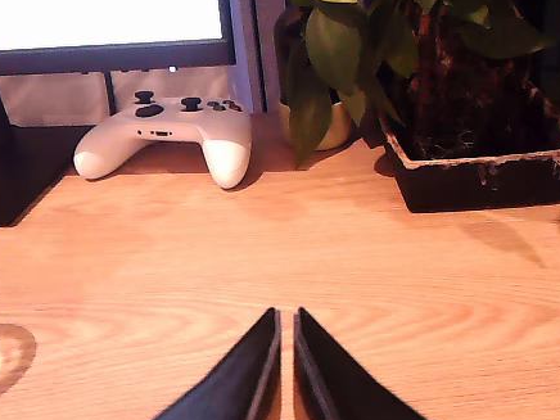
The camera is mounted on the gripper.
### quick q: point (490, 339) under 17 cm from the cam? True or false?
False.

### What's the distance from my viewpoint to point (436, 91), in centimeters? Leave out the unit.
44.9

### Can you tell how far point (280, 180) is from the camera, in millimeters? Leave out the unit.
476

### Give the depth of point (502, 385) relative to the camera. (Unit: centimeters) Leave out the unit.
28.1

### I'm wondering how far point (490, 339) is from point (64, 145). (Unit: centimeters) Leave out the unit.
42.6

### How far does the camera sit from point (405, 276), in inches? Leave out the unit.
14.0

